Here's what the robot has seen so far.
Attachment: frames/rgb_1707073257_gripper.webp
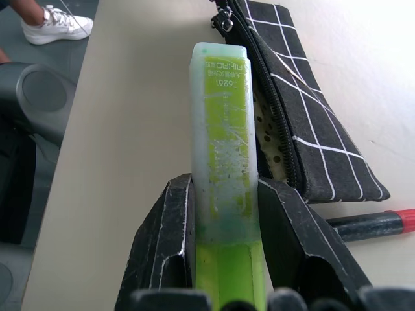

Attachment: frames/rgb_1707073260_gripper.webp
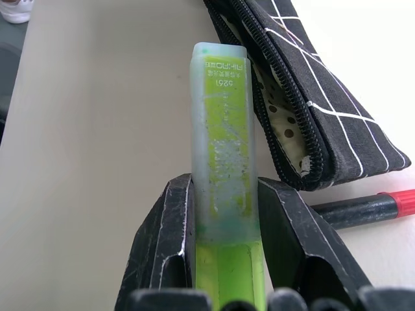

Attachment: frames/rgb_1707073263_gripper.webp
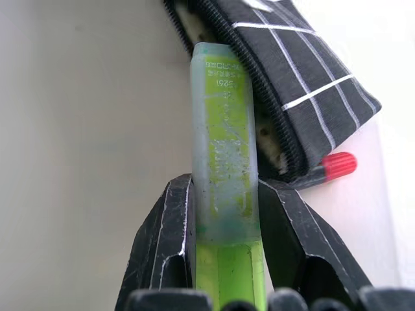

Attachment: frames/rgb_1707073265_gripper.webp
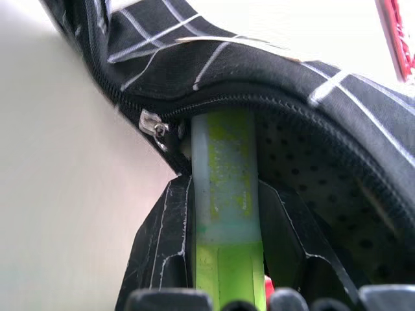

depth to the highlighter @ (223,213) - 8.7 centimetres
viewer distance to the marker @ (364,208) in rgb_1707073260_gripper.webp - 15.2 centimetres
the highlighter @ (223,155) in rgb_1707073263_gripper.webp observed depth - 9.3 centimetres
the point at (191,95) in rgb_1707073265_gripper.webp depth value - 8.2 centimetres
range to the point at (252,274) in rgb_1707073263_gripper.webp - 8.9 centimetres
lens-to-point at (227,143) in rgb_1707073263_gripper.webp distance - 9.4 centimetres
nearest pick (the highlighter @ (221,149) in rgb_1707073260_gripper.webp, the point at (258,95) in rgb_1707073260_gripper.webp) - The highlighter @ (221,149) in rgb_1707073260_gripper.webp
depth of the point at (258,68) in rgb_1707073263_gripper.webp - 9.7 centimetres
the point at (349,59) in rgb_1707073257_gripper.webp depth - 26.4 centimetres
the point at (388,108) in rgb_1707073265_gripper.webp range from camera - 7.2 centimetres
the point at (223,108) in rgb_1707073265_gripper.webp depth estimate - 8.0 centimetres
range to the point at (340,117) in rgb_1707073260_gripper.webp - 12.2 centimetres
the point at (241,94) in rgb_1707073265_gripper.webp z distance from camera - 7.3 centimetres
